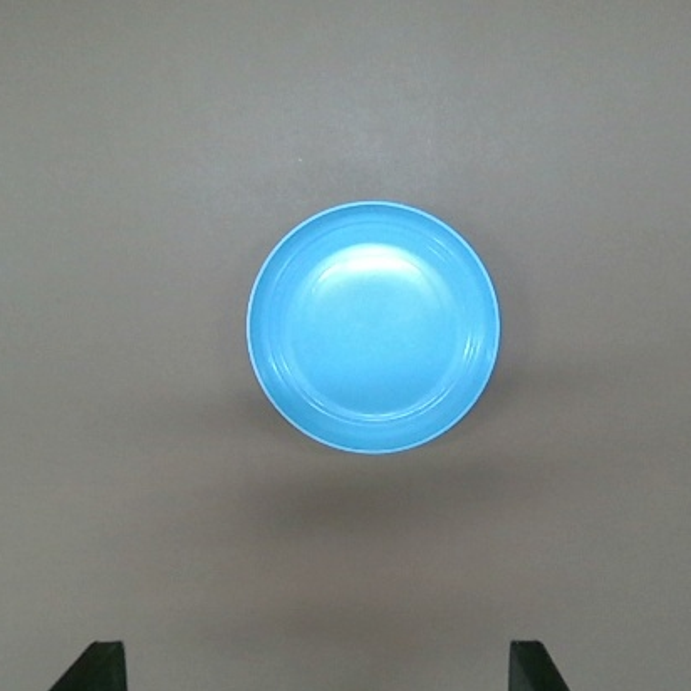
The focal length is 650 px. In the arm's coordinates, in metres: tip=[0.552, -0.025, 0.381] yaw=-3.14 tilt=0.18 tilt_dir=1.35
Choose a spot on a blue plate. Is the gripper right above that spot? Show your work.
Blue plate: at (373, 309)
Where the gripper would land: (365, 367)
Gap right in the picture ≈ 0.006 m
Gap up in the picture ≈ 0.047 m
Picture right, in the arm's axes = (cos(yaw), sin(yaw)) = (cos(-3.14), sin(-3.14)) = (-1.000, -0.002)
Picture up, in the arm's axes = (-sin(yaw), cos(yaw)) = (0.002, -1.000)
Move = gap right × picture right + gap up × picture up = 0.006 × (-1.000, -0.002) + 0.047 × (0.002, -1.000) = (-0.006, -0.047) m
Target = tip + move = (0.552, -0.025) + (-0.006, -0.047) = (0.546, -0.072) m
Length of the move = √((-0.006)² + (-0.047)²) = 0.047 m
Lined up (within 0.02 m)? 0.047 ≥ 0.02, so no
